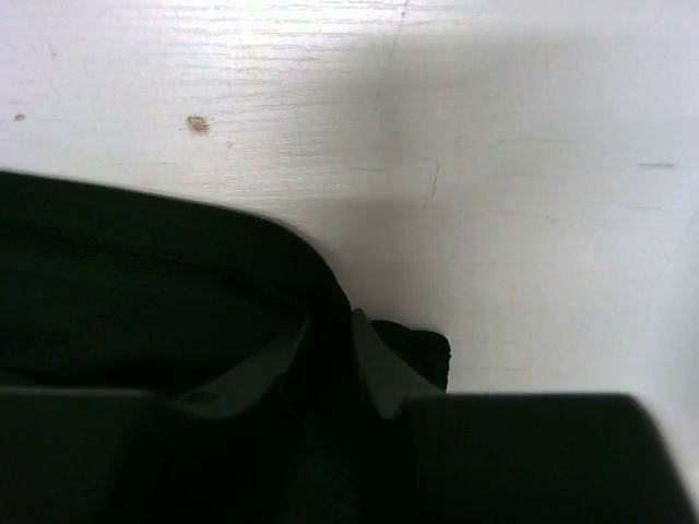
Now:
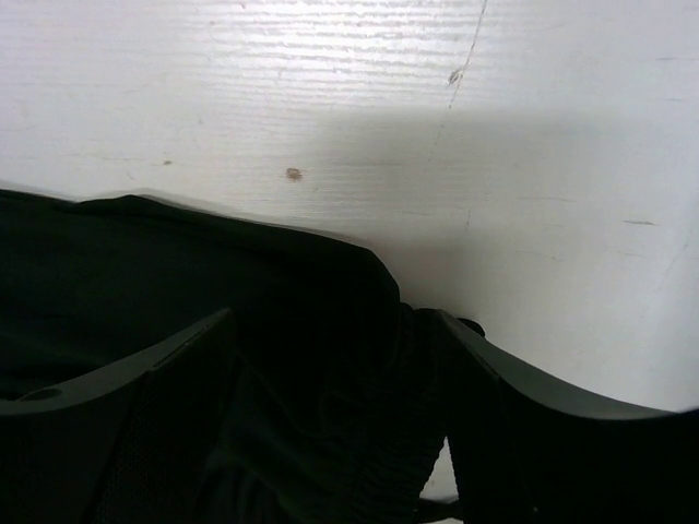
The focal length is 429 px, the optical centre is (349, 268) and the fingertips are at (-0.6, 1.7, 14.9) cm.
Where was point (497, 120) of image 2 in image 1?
[469, 34]
